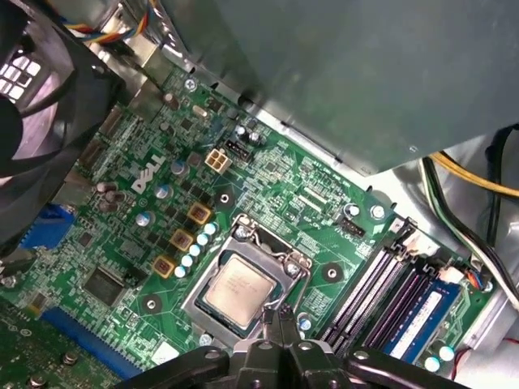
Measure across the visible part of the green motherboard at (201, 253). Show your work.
Real size: about 16.0 cm
Edges: (131, 363), (279, 133)
Apparent size = sqrt((279 - 131)^2 + (363 - 133)^2) = 274 px
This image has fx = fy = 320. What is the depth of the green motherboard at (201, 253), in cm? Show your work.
Depth = focal length * real size / apparent size = 320 * 16.0 / 274 = 18.7 cm
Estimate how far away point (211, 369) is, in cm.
9.6
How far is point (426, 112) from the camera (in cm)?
9.3
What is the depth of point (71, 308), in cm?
18.9
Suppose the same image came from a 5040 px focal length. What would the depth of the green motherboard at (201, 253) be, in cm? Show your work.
Depth = focal length * real size / apparent size = 5040 * 16.0 / 274 = 294.3 cm
